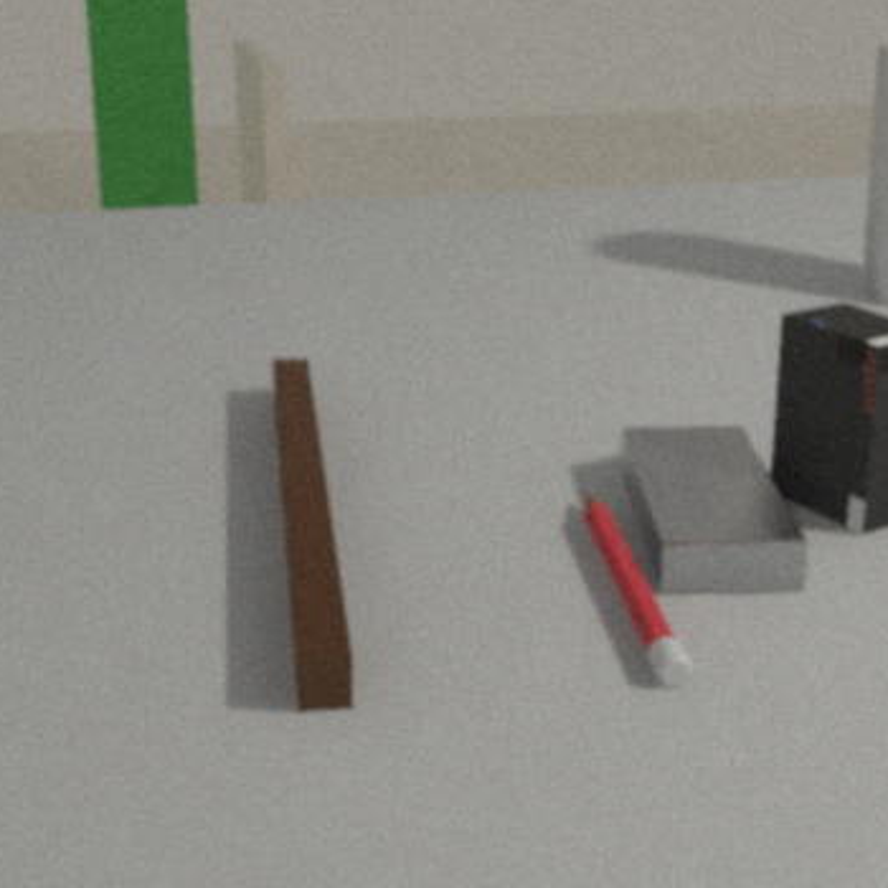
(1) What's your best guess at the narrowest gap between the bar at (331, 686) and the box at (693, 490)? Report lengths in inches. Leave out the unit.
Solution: 3.9
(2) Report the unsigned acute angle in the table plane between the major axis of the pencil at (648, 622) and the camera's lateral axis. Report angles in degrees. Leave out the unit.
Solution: 84
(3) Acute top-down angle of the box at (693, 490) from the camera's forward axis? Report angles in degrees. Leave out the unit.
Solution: 1
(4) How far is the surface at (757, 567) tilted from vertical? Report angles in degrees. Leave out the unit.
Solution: 0
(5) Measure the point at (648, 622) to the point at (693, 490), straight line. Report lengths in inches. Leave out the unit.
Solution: 3.2
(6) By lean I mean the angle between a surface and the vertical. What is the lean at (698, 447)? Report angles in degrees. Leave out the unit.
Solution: 90
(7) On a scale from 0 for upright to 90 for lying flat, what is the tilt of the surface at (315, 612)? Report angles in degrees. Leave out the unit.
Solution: 90
